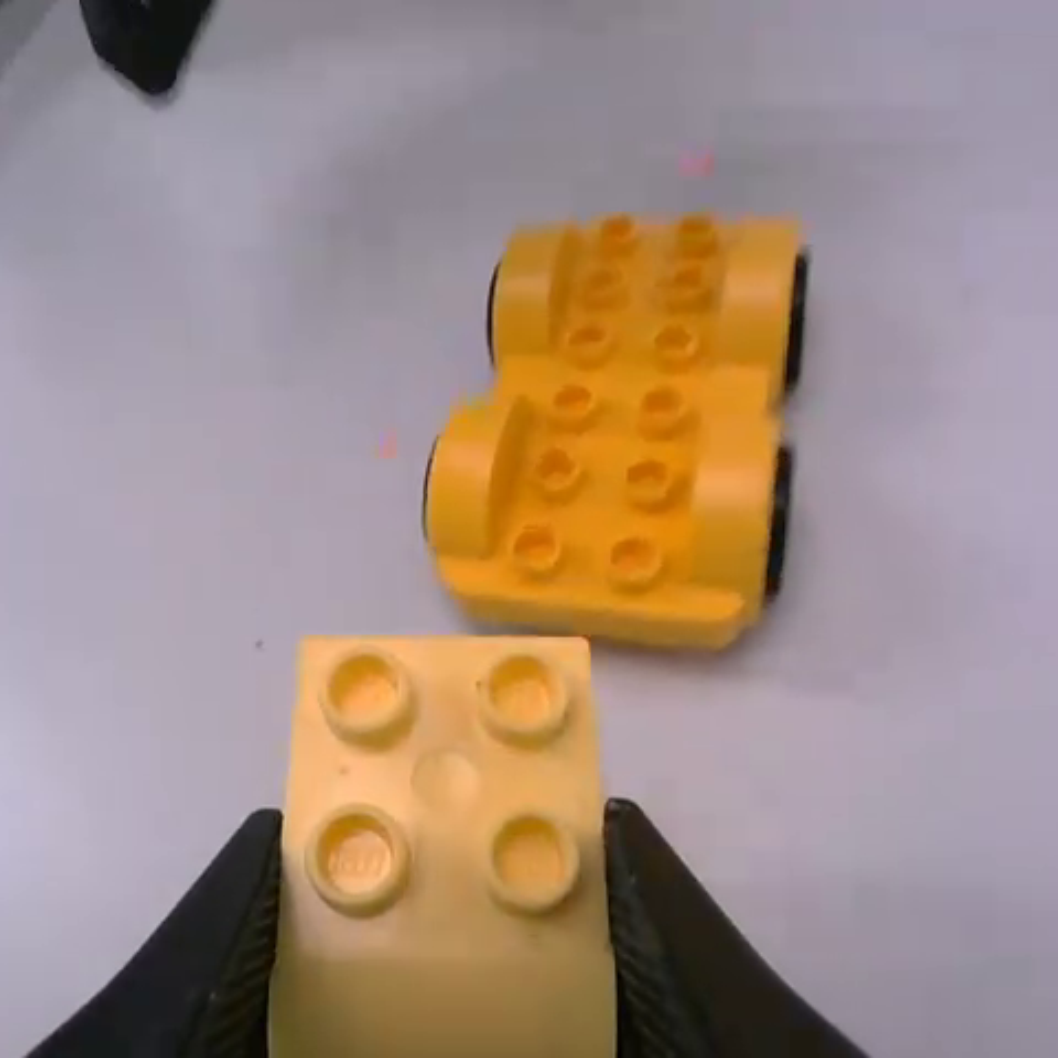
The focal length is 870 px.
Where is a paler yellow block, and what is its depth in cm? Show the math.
Pixel: (444, 898)
Edge pixels: (283, 847), (600, 847)
Size in pixels = 600 - 283 = 317 px
Actual size ≈ 3.2 cm
Distance = focal length × actual size / size in pixels = 870 × 3.2 / 317 = 8.8 cm
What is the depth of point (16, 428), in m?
0.23
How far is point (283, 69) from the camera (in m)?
0.31
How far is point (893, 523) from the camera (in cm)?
15.4
